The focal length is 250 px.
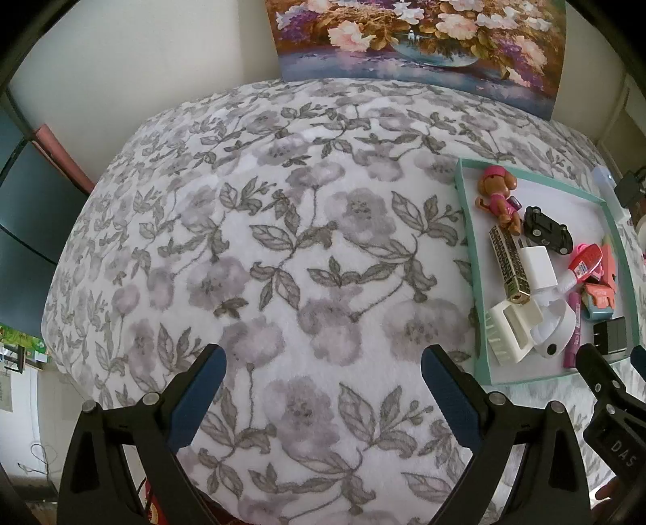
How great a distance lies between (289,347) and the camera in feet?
0.669

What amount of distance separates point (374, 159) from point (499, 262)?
18.2 cm

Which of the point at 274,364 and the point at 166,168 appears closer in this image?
the point at 274,364

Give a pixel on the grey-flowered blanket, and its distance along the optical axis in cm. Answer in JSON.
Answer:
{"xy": [259, 226], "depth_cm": 25.7}

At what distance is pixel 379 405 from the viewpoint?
17.5 centimetres

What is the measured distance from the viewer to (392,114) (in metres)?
0.301

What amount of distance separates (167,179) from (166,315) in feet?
0.785

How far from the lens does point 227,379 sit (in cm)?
20.0

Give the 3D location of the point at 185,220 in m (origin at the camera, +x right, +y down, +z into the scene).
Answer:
(-0.178, -0.074, 0.283)

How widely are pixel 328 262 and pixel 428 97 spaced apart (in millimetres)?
354

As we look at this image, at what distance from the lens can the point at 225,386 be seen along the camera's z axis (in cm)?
19.8

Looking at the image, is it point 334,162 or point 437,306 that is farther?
point 334,162

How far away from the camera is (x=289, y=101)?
14.13 inches

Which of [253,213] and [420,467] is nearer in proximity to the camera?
[420,467]

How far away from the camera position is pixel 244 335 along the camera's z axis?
0.702ft

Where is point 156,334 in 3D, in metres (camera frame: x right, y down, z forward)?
(-0.185, 0.064, 0.228)

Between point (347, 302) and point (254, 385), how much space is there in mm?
109

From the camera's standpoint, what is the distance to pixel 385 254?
0.222 metres
